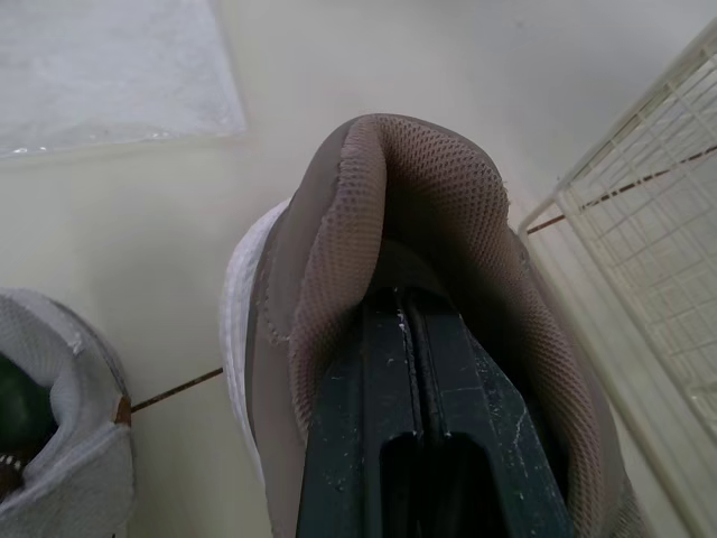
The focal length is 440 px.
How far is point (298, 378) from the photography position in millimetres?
74

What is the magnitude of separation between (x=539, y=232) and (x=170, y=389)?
0.18 meters

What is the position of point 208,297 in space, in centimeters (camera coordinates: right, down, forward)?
(-5.9, 1.1, 17.1)

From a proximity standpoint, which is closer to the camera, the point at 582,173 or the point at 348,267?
the point at 348,267

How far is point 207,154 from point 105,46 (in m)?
0.08

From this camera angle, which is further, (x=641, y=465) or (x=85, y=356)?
(x=641, y=465)

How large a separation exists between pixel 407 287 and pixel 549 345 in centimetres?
2.8

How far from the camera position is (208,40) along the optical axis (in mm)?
225

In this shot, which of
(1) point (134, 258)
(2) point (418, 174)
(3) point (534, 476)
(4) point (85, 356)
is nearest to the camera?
(3) point (534, 476)

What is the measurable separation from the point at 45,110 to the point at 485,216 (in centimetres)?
20.4

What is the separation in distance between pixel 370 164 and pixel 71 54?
0.21m

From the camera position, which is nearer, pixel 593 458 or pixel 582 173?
pixel 593 458

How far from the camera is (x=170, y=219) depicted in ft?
0.60

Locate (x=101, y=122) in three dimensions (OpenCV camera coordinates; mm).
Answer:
(-115, -64, 194)

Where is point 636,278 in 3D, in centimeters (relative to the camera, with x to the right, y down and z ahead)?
(13.5, 0.5, 21.3)

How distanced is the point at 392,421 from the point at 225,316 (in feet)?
0.40

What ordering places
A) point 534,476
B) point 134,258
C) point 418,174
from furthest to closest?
point 134,258 → point 418,174 → point 534,476

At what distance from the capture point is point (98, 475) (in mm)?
98

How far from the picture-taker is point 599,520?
0.223 feet

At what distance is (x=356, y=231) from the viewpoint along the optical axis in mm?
71

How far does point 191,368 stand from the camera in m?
0.16

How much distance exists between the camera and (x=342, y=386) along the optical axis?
2.57 inches

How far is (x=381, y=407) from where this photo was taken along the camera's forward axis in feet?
0.20
